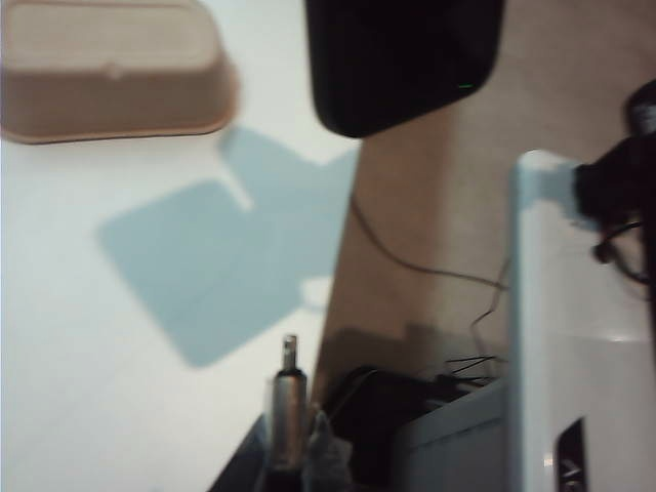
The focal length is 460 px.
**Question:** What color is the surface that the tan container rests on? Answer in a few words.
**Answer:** White, with a bluish shadow

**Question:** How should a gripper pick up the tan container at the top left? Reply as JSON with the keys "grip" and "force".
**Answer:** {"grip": "close on two opposite sides", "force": "gentle, so the sides don't get crushed"}

**Question:** Can you tell how far the spot at 289,394 is from the camera?
**Answer:** About 0.088 metres

**Question:** Between the spot at pixel 242,135 and the spot at pixel 27,171, which is further from where the shot was taken?
**Answer:** The spot at pixel 242,135

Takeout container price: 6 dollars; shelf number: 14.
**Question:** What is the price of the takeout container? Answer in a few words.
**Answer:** 6 dollars

**Question:** camera to the spot at pixel 278,172 distance pls
**Answer:** About 0.387 metres

**Question:** Let me check the distance from the spot at pixel 278,172 to the spot at 289,394.
**Answer:** About 0.314 metres

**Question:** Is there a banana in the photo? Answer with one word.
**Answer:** No

